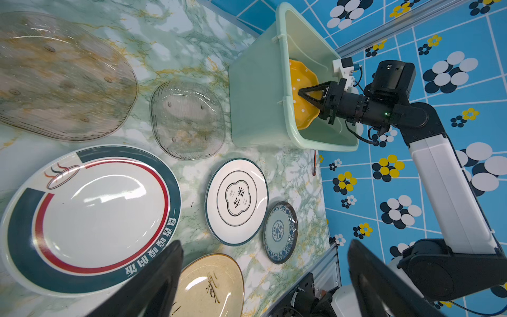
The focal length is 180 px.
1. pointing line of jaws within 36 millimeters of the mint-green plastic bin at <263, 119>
Yep.
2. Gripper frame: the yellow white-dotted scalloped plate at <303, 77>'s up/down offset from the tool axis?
Roughly 36 millimeters up.
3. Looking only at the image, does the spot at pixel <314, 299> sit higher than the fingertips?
Nope.
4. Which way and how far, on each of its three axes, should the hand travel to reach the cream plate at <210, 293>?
Head 101 millimeters to the left, 303 millimeters down and 127 millimeters forward.
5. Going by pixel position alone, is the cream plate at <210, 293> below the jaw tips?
Yep.
